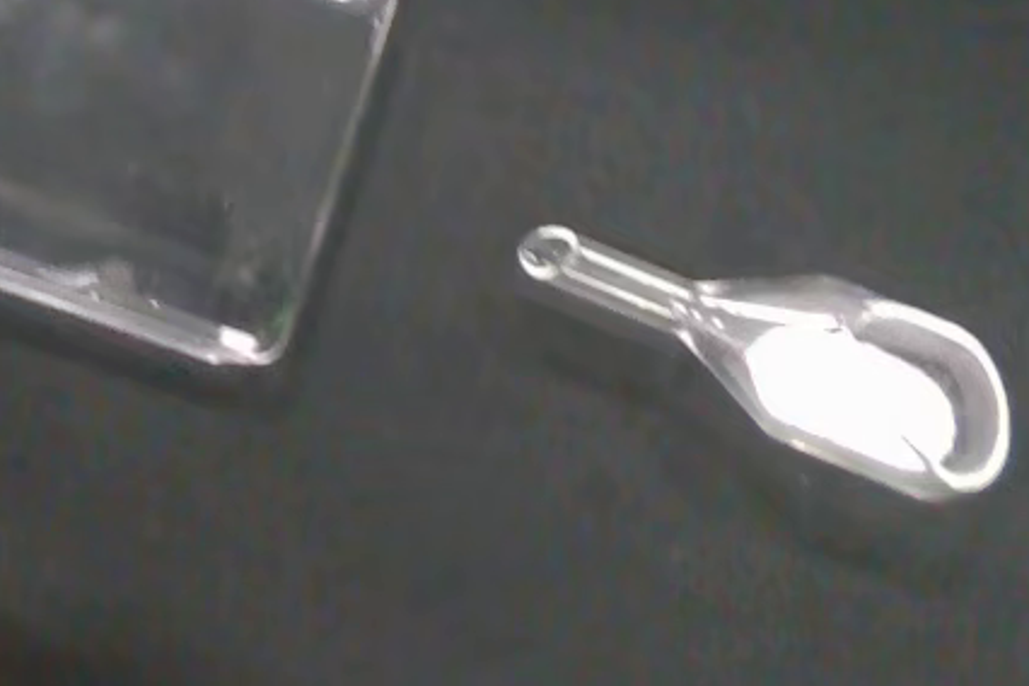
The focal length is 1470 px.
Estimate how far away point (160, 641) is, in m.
0.271
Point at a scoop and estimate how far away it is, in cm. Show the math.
Pixel: (856, 378)
Opposite edges: (522, 241), (1008, 442)
Size in the image = √((1008 − 522)² + (442 − 241)²) = 526 px
True size ≈ 10.8 cm
Distance from the camera = focal length × true size / size in the image = 1470 × 10.8 / 526 = 30.2 cm
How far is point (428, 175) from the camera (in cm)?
31.8
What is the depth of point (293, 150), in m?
0.312
